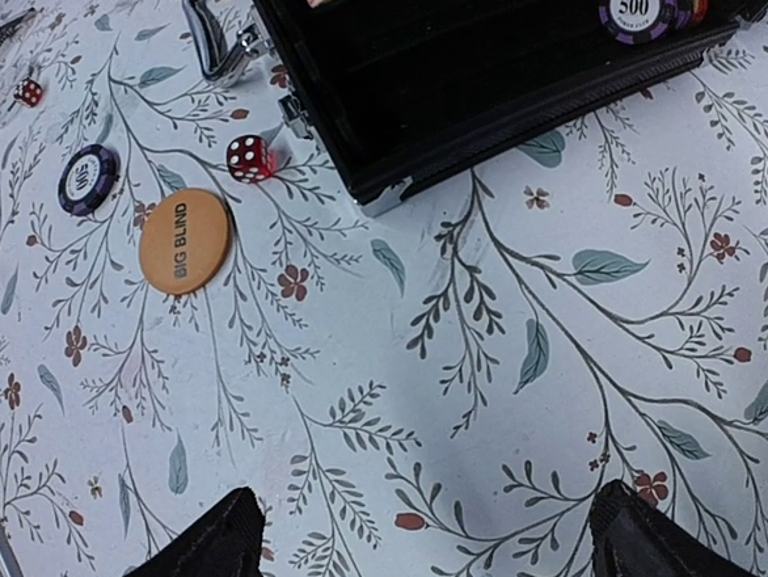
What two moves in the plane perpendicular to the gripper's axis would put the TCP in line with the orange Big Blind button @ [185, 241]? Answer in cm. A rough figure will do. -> The alignment correction needed for the orange Big Blind button @ [185, 241] in the end effector's frame is 10 cm to the left and 3 cm up.
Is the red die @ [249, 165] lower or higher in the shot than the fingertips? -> In the shot, the red die @ [249, 165] appears higher than the fingertips.
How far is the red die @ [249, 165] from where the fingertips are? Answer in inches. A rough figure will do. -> Close to 6 in.
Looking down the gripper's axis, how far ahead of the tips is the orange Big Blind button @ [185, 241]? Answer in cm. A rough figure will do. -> The orange Big Blind button @ [185, 241] is 10 cm ahead.
